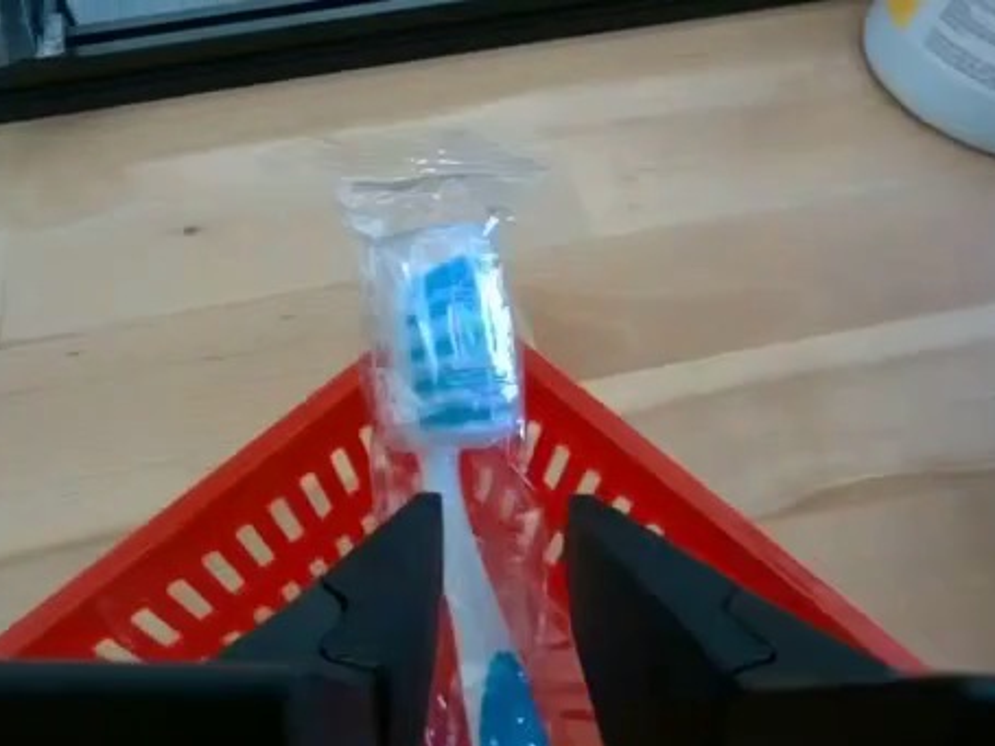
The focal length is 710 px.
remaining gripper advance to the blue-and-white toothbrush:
5 mm.
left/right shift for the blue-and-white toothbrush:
7 mm left.
